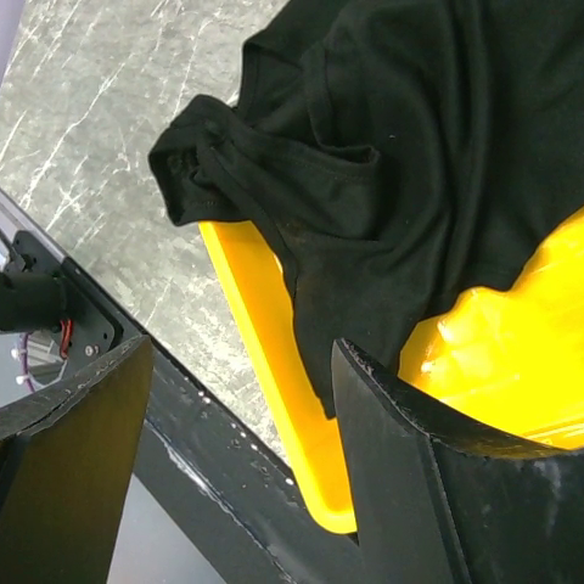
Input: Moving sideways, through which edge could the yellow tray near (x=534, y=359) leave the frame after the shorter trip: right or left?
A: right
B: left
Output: A
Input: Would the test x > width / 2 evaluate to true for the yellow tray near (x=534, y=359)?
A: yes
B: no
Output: A
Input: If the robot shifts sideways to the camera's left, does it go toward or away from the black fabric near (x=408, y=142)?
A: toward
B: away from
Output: B
